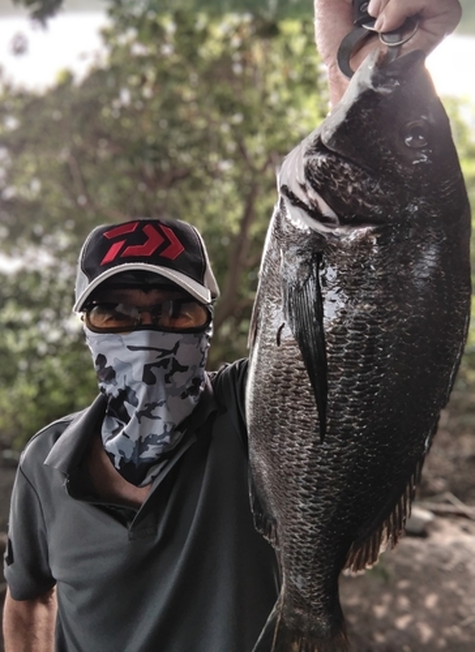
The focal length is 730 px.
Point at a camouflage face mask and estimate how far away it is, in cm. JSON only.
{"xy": [146, 394], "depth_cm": 95.3}
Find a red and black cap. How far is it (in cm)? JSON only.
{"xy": [146, 256], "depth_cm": 92.9}
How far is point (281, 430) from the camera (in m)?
0.843
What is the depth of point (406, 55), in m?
0.748
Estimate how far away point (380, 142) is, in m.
0.777
